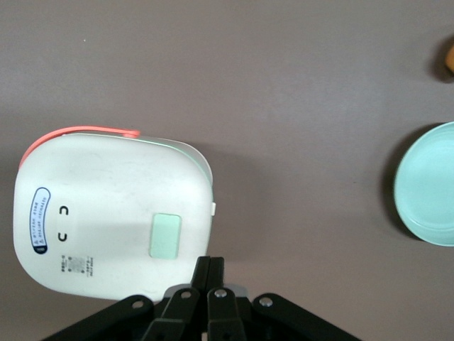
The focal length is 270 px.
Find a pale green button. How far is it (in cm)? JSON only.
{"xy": [166, 229], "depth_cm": 25.0}
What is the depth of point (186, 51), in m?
0.400
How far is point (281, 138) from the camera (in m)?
0.423
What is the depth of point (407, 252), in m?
0.456
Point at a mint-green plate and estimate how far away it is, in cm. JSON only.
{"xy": [424, 177], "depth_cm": 42.8}
